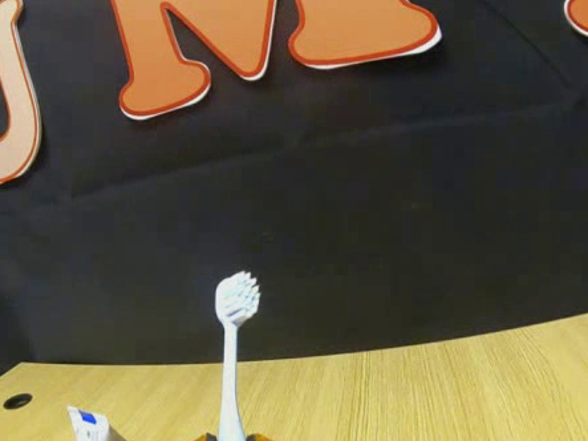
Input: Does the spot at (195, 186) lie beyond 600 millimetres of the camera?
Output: Nope
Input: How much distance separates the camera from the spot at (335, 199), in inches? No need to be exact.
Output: About 18 inches
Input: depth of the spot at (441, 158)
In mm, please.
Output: About 419 millimetres
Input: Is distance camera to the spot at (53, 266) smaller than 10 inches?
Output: Nope
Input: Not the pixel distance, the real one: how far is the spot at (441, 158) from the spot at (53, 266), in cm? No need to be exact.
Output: About 56 centimetres
